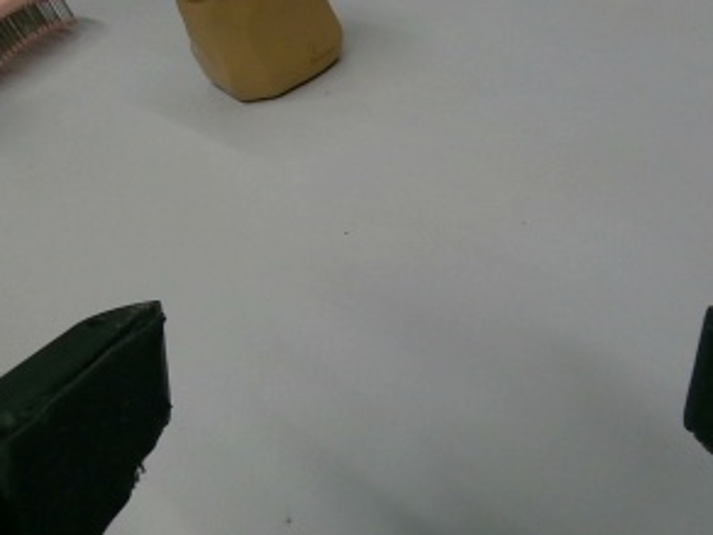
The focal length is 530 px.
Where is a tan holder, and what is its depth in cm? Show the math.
Pixel: (260, 32)
Opposite edges: (191, 43), (340, 43)
Apparent size = 340 - 191 = 149 px
Actual size: about 8.1 cm
Depth = focal length * actual size / apparent size = 530 * 8.1 / 149 = 28.8 cm
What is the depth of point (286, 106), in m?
0.288
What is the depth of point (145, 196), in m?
0.255
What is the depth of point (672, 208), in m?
0.195
